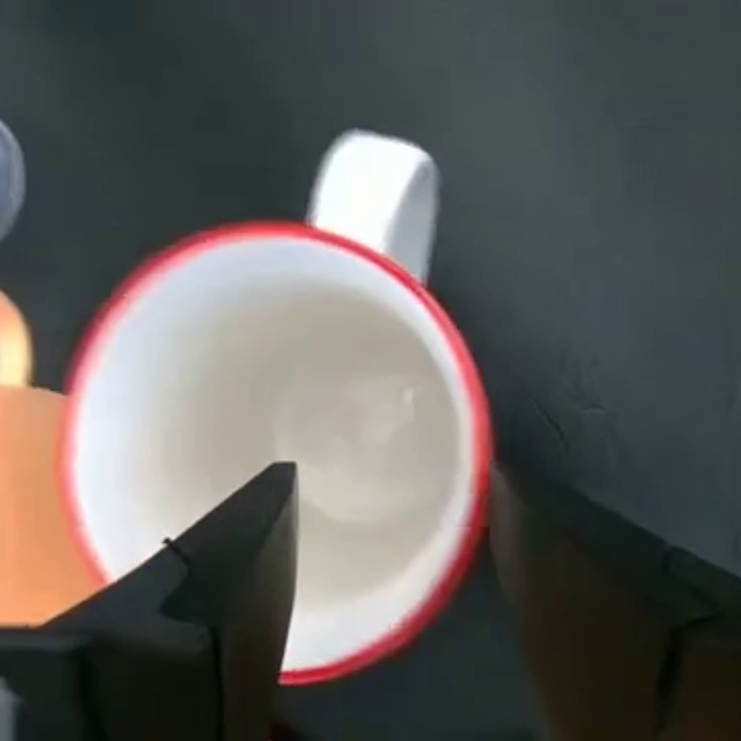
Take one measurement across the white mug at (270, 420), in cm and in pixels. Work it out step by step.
Real size ≈ 8.2 cm
Endpoints: (61, 465), (476, 376)
Apparent size = √((476 − 61)² + (465 − 376)²) = 424 px
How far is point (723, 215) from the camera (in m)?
0.20
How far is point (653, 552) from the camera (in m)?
0.07
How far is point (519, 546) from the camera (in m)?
0.09
